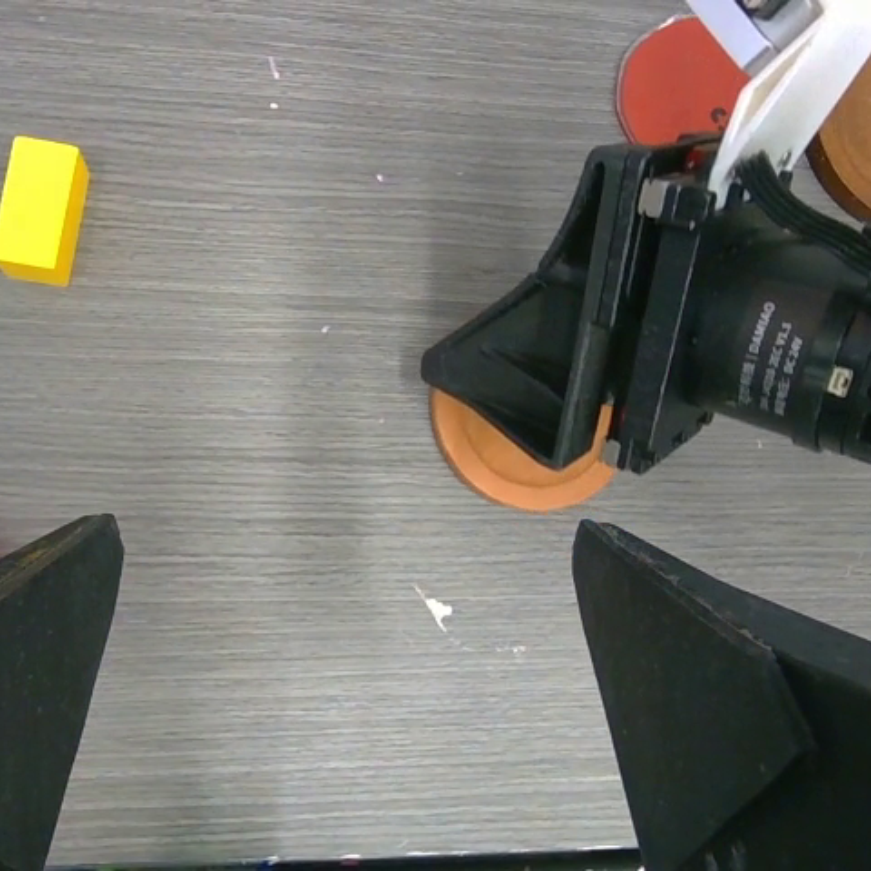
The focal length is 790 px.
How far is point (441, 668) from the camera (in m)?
0.328
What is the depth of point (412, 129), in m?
0.350
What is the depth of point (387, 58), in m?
0.352
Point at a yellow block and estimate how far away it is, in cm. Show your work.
Pixel: (35, 234)
Opposite edges: (26, 280), (54, 142)
Apparent size = sqrt((54 - 26)^2 + (280 - 142)^2) = 141 px
Physical size: about 5.5 cm
Depth = focal length * physical size / apparent size = 790 * 5.5 / 141 = 30.8 cm
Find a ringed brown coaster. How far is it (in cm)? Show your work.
Pixel: (496, 467)
Opposite edges: (436, 435), (597, 491)
Apparent size = sqrt((597 - 436)^2 + (491 - 435)^2) = 170 px
Physical size: about 7.5 cm
Depth = focal length * physical size / apparent size = 790 * 7.5 / 170 = 34.9 cm
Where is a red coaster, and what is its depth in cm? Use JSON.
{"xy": [683, 80], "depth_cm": 36.7}
